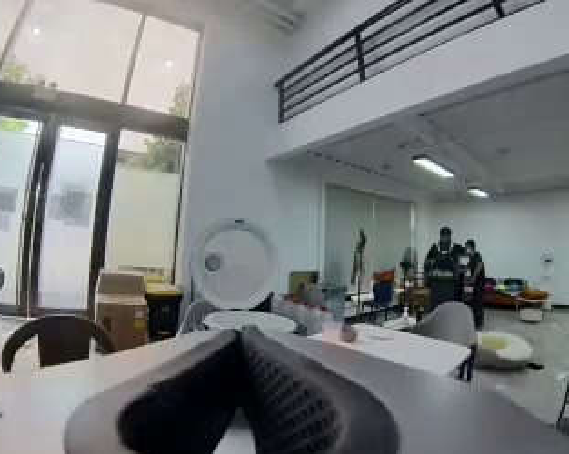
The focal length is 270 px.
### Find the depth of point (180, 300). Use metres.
Roughly 3.595 metres.

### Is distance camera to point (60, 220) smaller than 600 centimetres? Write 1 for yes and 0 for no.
1

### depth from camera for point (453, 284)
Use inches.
Depth: 182.2 inches.

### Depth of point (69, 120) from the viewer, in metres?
The depth is 3.084 metres.

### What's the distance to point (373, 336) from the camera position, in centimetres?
It's about 145.9 centimetres away.

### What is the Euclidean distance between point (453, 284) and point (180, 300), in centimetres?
They're about 446.0 centimetres apart.

